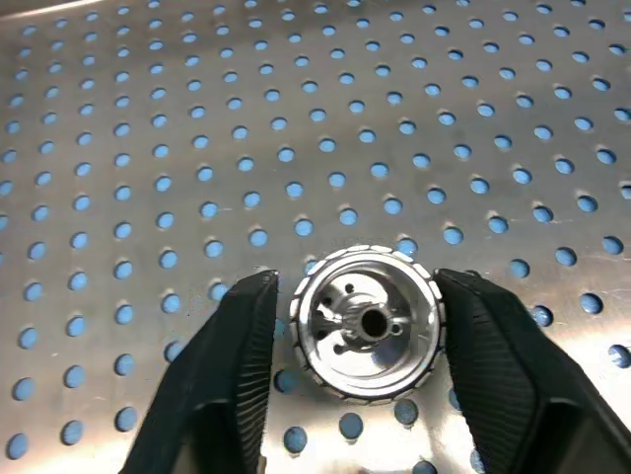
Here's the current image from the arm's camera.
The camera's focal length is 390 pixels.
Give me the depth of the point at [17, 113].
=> About 6.9in
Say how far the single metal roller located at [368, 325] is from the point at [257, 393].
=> About 1.2in
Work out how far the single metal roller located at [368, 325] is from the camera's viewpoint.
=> About 3.7in
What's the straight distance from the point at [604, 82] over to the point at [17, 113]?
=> About 10.0in
